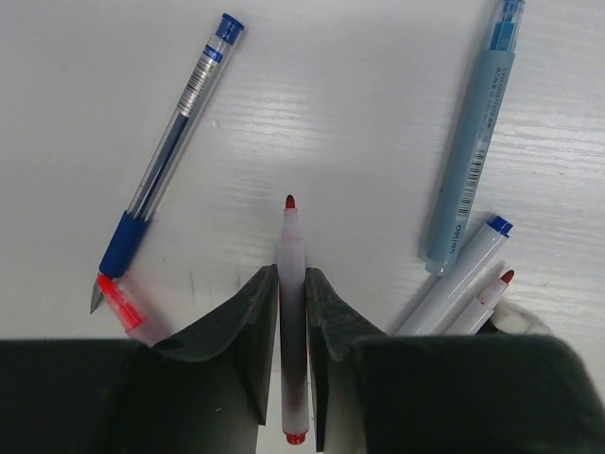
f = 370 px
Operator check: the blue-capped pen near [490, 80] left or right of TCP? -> Right.
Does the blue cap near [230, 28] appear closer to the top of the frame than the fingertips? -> Yes.
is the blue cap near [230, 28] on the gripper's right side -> No.
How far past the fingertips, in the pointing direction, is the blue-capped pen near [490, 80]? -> 3.4 centimetres.
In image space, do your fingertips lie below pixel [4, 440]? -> No.
